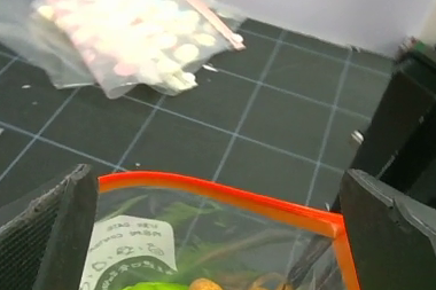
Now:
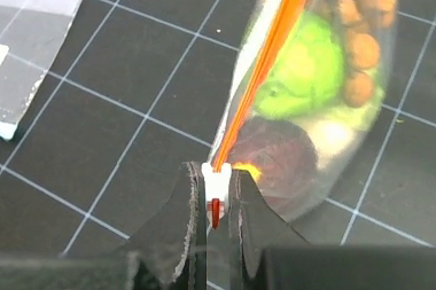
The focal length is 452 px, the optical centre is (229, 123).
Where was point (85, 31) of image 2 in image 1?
[3, 160]
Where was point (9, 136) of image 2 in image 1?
out of view
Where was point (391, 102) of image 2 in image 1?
hidden
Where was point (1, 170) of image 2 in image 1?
out of view
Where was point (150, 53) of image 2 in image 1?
hidden
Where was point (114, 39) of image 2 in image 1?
[33, 169]
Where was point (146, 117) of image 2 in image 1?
hidden
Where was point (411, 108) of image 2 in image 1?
hidden
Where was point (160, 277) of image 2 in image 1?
on the gripper
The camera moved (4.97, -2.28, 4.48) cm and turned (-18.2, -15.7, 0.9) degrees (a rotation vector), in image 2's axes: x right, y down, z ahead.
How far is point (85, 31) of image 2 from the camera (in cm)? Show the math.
Match in image 1: (3, 160)
Lens distortion: small
Corrected for the turn = (3, 160) rotated by (18.2, 15.7, -0.9) degrees = (139, 19)
Disparity in x = 139 - 85 = 54 px
Pixels from centre = 139 - 229 = -90 px
Depth = (focal length · move right - pixels from centre · move ahead) / disparity = (452 · 4.97 - (-90) · 4.48) / 54 = (2246.44 - (-403.2)) / 54 = 2649.64 / 54 = 49.1 cm
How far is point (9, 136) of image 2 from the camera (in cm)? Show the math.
Match in image 1: out of view, so can't triangulate
Estimated depth ≈ 44.9 cm
